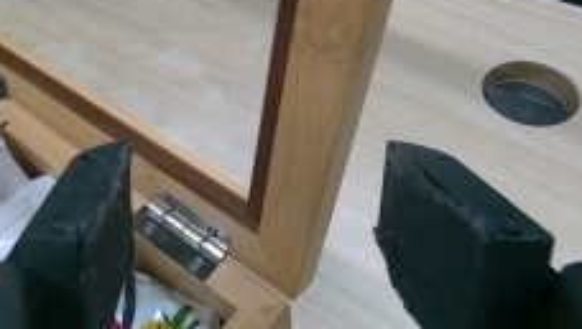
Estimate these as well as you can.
How far apart are the spot at <343, 93> and the spot at <315, 24> in real space, point to point?
=> roughly 1.8 cm
Which one's further back, the spot at <305, 72> or the spot at <547, 42>?
=> the spot at <547, 42>
If I'm looking through this camera, how far away is the spot at <343, 93>?
=> roughly 13.7 cm
